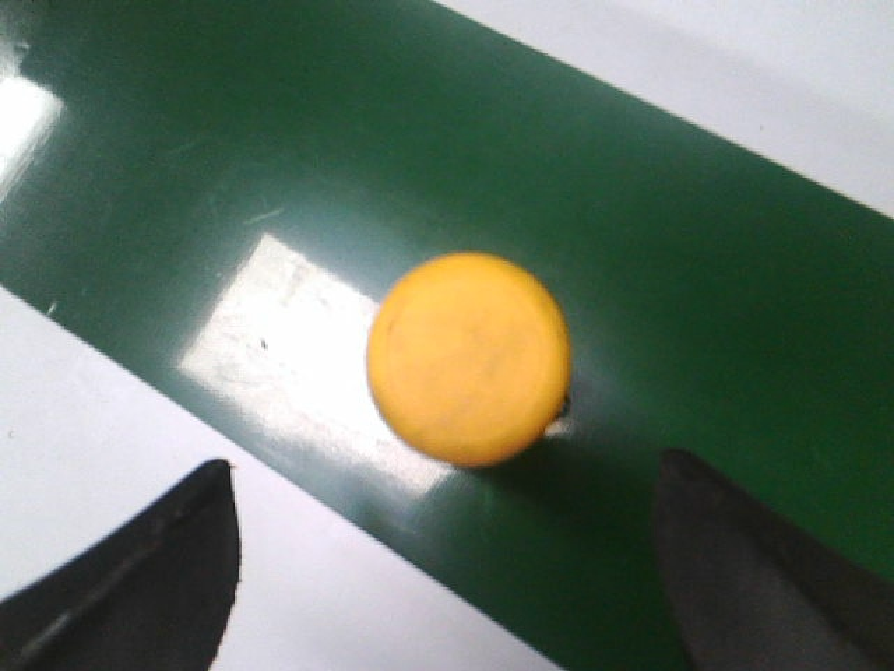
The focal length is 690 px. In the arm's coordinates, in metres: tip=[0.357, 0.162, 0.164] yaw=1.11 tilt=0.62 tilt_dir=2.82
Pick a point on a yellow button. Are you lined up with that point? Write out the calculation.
Yellow button: pixel (470, 348)
Going straight down, the gripper lands at: (487, 505)
Error right in the picture ≈ 0.003 m
Error up in the picture ≈ 0.026 m
Picture right, in the arm's axes = (cos(yaw), sin(yaw)) = (cos(1.11), sin(1.11)) = (0.445, 0.896)
Picture up, in the arm's axes = (-sin(yaw), cos(yaw)) = (-0.896, 0.445)
Move = error right × picture right + error up × picture up = 0.003 × (0.445, 0.896) + 0.026 × (-0.896, 0.445) = (-0.022, 0.014) m
New position = tip + move = (0.357, 0.162) + (-0.022, 0.014) = (0.335, 0.176) m
Distance to move = √((-0.022)² + 0.014²) = 0.026 m
Lined up (within 0.02 m)? 0.026 ≥ 0.02, so no
